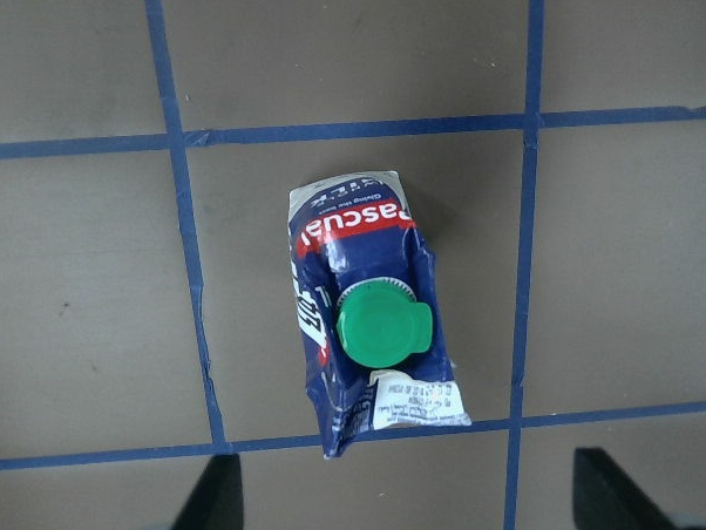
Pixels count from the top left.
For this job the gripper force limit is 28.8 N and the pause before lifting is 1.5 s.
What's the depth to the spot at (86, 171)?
14.3 inches
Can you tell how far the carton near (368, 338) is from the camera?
7.9 inches
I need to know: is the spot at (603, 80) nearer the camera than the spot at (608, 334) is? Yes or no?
yes
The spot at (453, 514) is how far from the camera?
18.6 inches
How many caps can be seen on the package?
There is one cap on the package.
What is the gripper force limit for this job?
28.8 N
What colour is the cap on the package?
Green
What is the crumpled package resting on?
It is resting on a flat grey-brown surface marked with tape lines.
